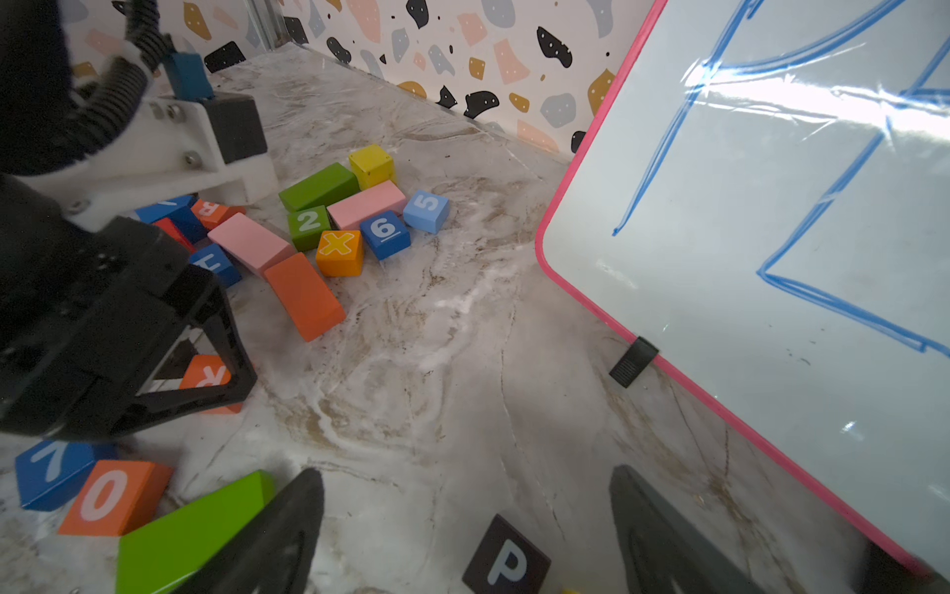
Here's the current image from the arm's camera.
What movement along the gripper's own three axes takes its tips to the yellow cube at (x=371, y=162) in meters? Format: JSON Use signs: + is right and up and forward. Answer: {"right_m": -0.086, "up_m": 0.055, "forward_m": 0.241}
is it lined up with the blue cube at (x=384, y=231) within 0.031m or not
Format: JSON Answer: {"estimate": false}
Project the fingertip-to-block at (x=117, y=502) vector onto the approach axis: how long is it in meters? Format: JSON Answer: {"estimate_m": 0.036}
